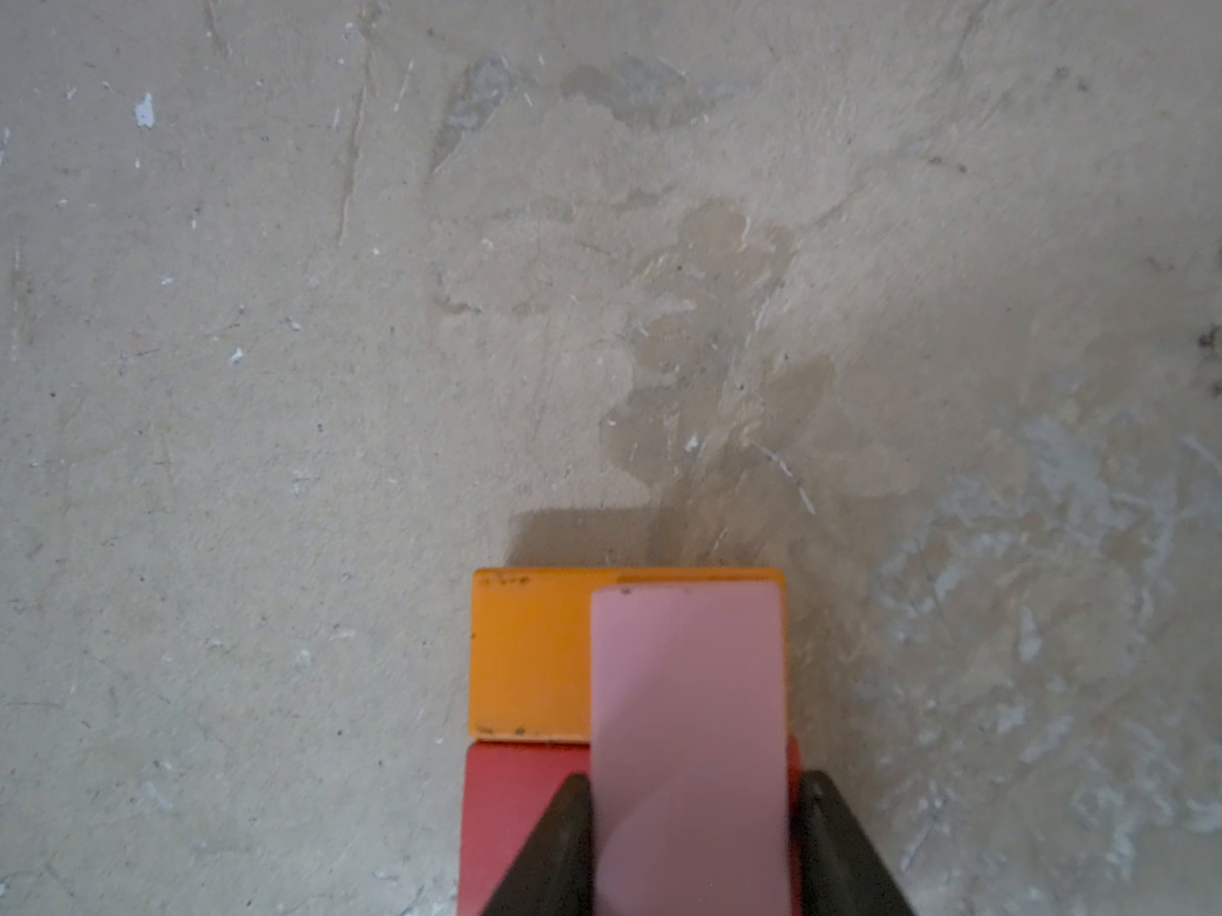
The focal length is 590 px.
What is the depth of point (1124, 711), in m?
0.108
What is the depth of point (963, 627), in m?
0.112
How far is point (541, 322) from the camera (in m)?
0.128
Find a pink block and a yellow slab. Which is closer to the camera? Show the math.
Pink block: at (690, 642), depth ≈ 8.6 cm
Yellow slab: at (527, 602), depth ≈ 10.8 cm
Depths: 8.6 < 10.8
Closer: pink block
